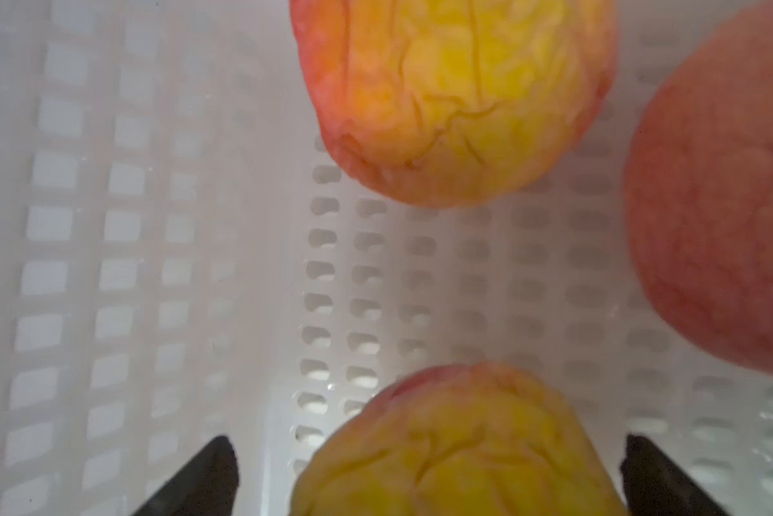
[INFO] gripper move toward the white basket located at (33, 2): left 3.0 in; up 3.3 in; forward 1.1 in
